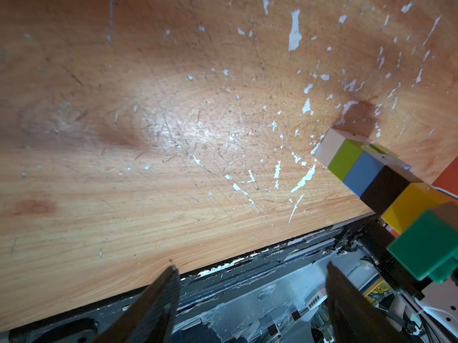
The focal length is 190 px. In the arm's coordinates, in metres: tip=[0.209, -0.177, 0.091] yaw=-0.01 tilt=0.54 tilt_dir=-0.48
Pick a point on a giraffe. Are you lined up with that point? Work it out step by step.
Giraffe: at (367, 175)
Where the gripper would land: (202, 176)
Error right in the picture ≈ 0.122 m
Error up in the picture ≈ -0.009 m
Picture right, in the arm's axes = (cos(yaw), sin(yaw)) = (cos(-0.01), sin(-0.01)) = (1.000, -0.010)
Picture up, in the arm's axes = (-sin(yaw), cos(yaw)) = (0.010, 1.000)
Move = error right × picture right + error up × picture up = 0.122 × (1.000, -0.010) + (-0.009) × (0.010, 1.000) = (0.122, -0.010) m
Target = tip + move = (0.209, -0.177) + (0.122, -0.010) = (0.331, -0.187) m
Distance to move = √(0.122² + (-0.010)²) = 0.122 m
Lined up (within 0.02 m)? 0.122 ≥ 0.02, so no
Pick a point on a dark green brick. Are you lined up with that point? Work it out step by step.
Dark green brick: at (430, 246)
Where the gripper would land: (202, 176)
Error right in the picture ≈ 0.104 m
Error up in the picture ≈ -0.010 m
Picture right, in the arm's axes = (cos(yaw), sin(yaw)) = (cos(-0.01), sin(-0.01)) = (1.000, -0.010)
Picture up, in the arm's axes = (-sin(yaw), cos(yaw)) = (0.010, 1.000)
Move = error right × picture right + error up × picture up = 0.104 × (1.000, -0.010) + (-0.010) × (0.010, 1.000) = (0.104, -0.011) m
Target = tip + move = (0.209, -0.177) + (0.104, -0.011) = (0.313, -0.188) m
Distance to move = √(0.104² + (-0.011)²) = 0.105 m
Lined up (within 0.02 m)? 0.105 ≥ 0.02, so no
